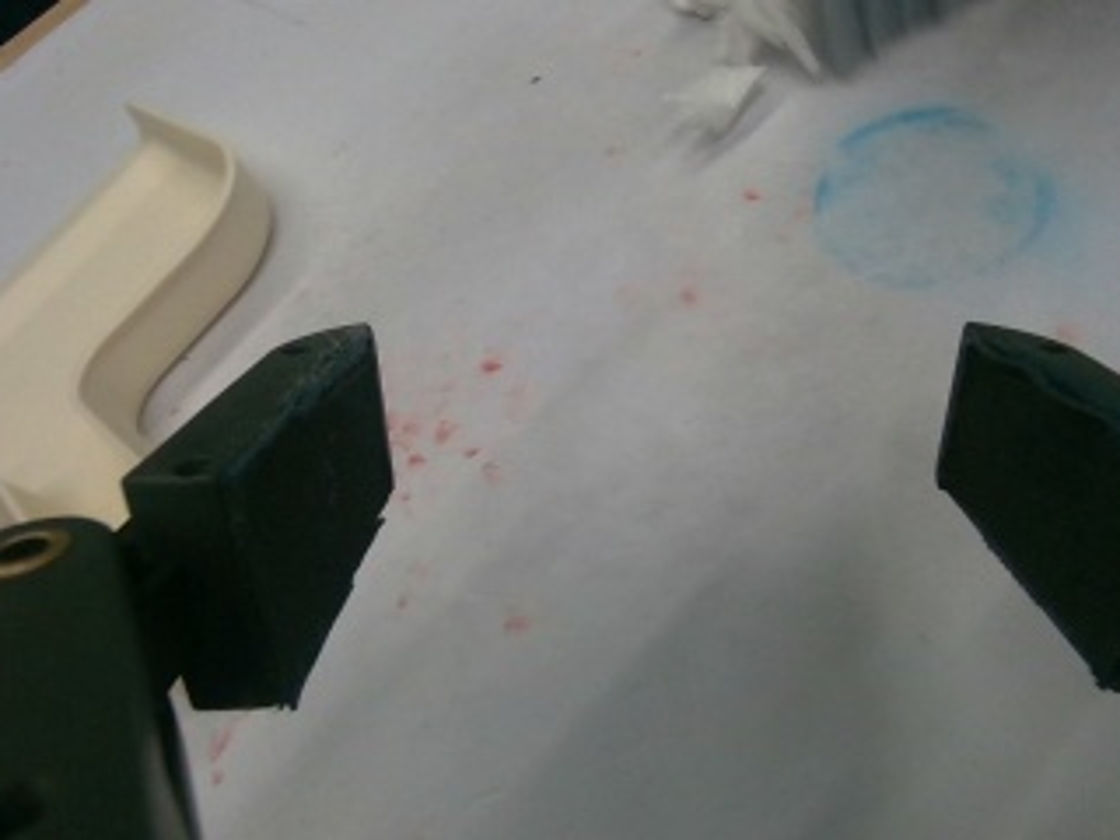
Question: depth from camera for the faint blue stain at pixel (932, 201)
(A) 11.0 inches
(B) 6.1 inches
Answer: (B) 6.1 inches

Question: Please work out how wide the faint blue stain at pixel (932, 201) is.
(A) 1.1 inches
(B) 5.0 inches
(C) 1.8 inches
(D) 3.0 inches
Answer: (C) 1.8 inches

